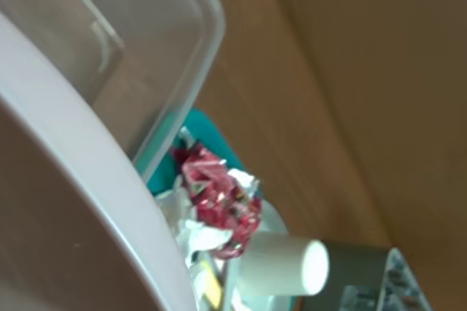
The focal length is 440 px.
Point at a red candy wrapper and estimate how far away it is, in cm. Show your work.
Location: (221, 187)
Edge pixels: (206, 149), (246, 245)
Span in pixels = √((246 − 206)² + (245 − 149)²) = 104 px
Real span ≈ 9.8 cm
Depth = focal length × real span ÷ span in pixels = 440 × 9.8 ÷ 104 = 41.5 cm
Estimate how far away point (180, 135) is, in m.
0.415
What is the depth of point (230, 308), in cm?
46.6
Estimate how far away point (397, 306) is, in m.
0.738
